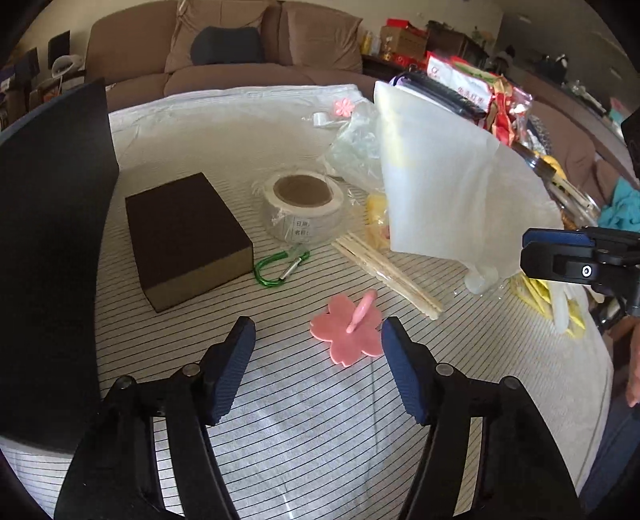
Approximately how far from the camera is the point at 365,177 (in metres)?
0.209

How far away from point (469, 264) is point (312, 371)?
0.470 ft

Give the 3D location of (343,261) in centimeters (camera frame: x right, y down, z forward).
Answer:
(1.8, 0.2, 17.7)

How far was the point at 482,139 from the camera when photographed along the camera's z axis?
129mm

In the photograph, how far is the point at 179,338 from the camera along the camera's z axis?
0.116 meters

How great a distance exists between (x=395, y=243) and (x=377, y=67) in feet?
5.748

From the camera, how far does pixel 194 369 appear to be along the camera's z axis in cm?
7.4

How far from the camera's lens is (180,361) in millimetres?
108

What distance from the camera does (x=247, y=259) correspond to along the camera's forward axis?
0.476 ft

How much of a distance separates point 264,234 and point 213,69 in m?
1.068

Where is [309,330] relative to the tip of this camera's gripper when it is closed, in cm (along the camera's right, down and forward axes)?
(-0.5, 0.6, 0.6)

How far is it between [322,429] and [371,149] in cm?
21.3

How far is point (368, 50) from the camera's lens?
56.68 inches

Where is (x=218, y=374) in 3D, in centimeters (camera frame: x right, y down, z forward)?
(-3.4, 3.9, 7.2)

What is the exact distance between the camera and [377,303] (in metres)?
0.158

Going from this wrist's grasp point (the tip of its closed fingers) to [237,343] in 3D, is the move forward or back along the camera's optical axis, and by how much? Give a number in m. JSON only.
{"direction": "back", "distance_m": 0.040}

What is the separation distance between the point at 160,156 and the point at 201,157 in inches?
2.28

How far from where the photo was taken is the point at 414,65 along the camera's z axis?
152.5cm

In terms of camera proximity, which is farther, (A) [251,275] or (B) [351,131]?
(B) [351,131]

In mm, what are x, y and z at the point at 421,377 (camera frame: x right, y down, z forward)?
(35, 40, 72)

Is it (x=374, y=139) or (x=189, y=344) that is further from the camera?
(x=374, y=139)

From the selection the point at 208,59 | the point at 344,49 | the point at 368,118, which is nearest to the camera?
the point at 368,118

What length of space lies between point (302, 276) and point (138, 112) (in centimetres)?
46.6

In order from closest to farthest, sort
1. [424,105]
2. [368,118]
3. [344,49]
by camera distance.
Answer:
[424,105]
[368,118]
[344,49]

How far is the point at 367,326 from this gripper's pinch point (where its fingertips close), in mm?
33

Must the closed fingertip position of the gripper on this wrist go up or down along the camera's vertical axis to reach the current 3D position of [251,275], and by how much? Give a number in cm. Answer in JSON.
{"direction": "up", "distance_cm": 2.4}

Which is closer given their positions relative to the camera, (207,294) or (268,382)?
(268,382)
